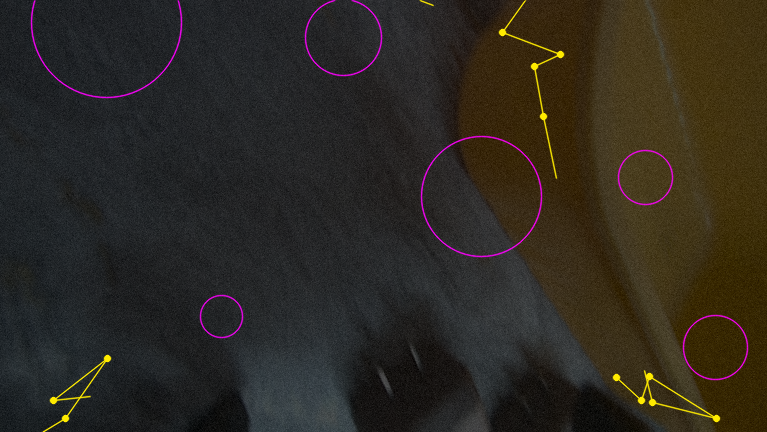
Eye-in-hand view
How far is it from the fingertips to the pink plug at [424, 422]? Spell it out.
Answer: seventeen millimetres
